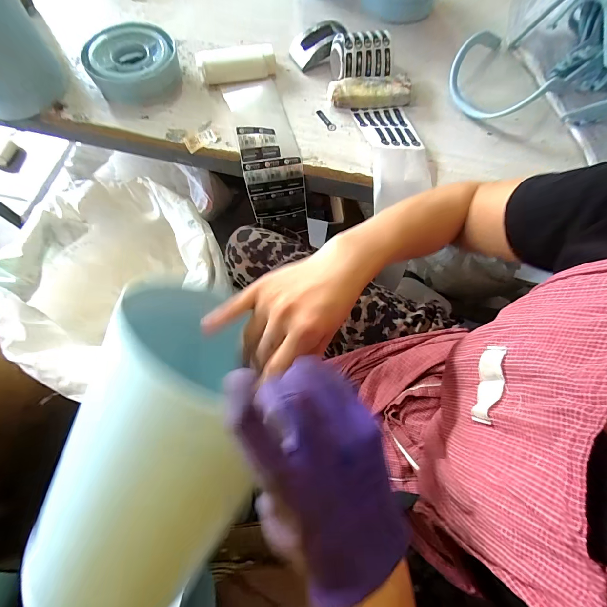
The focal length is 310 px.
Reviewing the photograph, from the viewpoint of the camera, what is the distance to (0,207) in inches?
36.10

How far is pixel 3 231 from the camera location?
3.694 ft

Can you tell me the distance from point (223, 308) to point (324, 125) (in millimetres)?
445

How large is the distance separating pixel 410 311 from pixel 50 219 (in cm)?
62.7

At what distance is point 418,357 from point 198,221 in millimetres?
438

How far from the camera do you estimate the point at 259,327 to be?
27.5cm

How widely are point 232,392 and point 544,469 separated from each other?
18.5 cm

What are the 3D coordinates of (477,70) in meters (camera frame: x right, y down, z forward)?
(0.354, -0.474, 0.637)

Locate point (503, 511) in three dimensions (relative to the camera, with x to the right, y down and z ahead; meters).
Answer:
(0.124, 0.129, 0.194)

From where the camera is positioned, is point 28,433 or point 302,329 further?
point 28,433

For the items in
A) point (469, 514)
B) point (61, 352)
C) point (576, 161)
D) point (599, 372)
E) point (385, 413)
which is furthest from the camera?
point (576, 161)

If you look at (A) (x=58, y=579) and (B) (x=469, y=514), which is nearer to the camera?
(B) (x=469, y=514)

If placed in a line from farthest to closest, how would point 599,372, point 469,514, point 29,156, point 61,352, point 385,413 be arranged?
1. point 29,156
2. point 61,352
3. point 385,413
4. point 469,514
5. point 599,372

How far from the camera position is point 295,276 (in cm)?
28.7

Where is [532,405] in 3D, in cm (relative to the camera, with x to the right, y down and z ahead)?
(14.8, 6.6, 20.3)

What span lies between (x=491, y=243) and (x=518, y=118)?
40.6 centimetres

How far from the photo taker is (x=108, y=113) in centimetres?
54.5

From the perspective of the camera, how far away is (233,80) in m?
0.57

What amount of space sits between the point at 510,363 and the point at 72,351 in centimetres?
57.2

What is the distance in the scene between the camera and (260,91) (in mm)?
566

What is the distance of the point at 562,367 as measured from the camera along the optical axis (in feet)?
0.64

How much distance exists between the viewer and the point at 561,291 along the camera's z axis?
23.6cm

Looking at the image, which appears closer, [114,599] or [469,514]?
[469,514]
